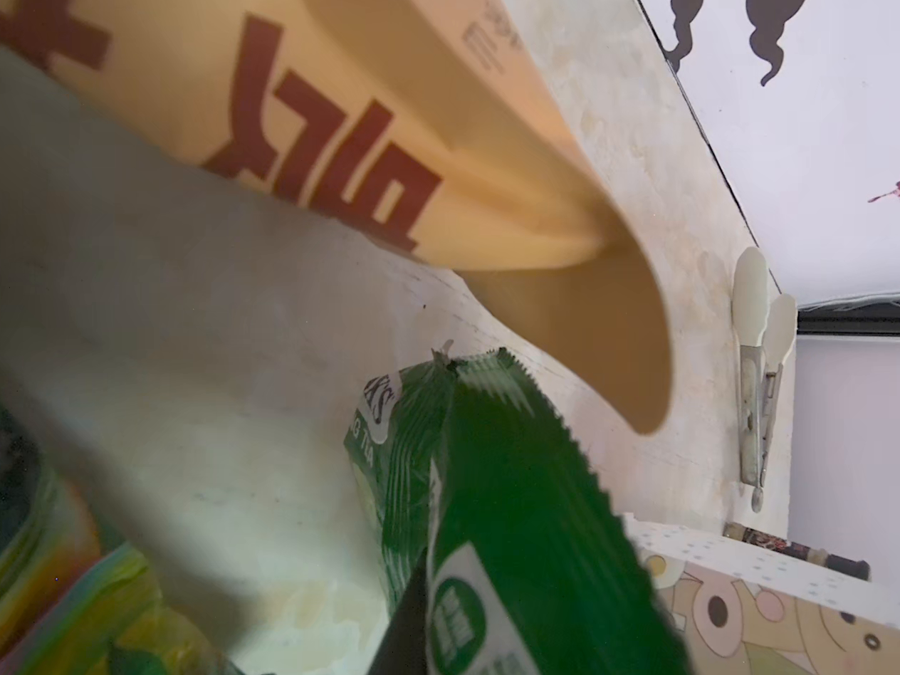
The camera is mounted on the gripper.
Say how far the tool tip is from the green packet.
Around 5 centimeters.

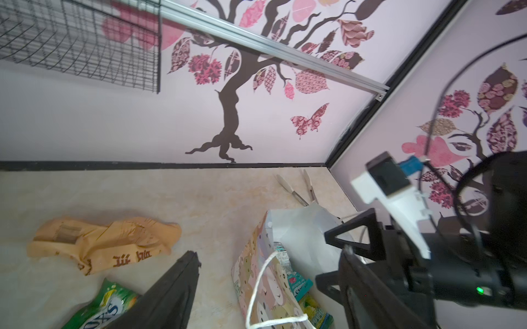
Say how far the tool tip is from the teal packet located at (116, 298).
Around 42 centimeters.

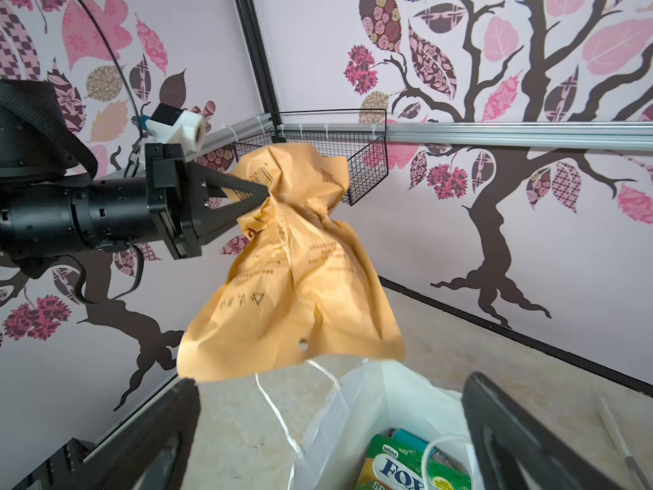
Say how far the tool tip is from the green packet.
Around 38 centimeters.

